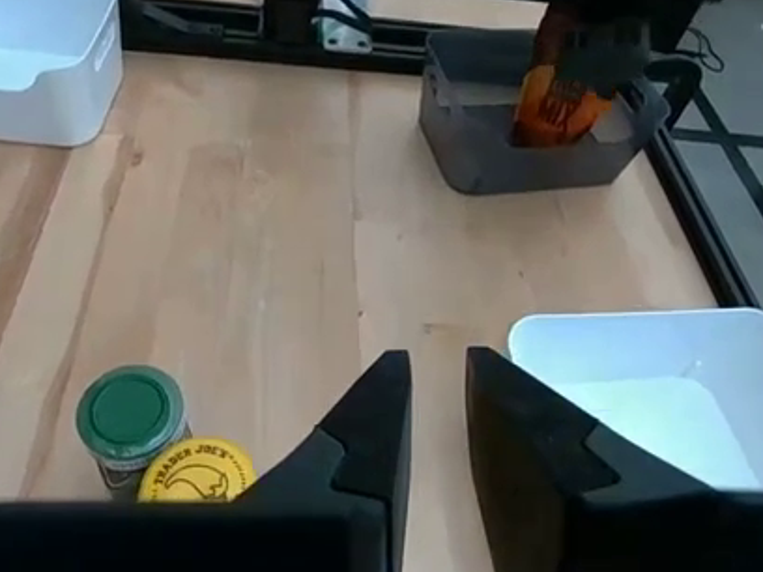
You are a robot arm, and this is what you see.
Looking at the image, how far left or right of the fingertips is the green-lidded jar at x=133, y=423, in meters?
My estimate is 0.115 m left.
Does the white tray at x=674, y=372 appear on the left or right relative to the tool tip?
Right.
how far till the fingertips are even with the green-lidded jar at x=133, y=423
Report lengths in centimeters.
12.7 cm in the pointing direction.
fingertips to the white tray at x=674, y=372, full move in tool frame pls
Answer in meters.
Move the gripper 0.206 m right, 0.167 m down and 0.289 m forward.
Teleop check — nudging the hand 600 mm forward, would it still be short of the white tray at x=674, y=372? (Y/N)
N
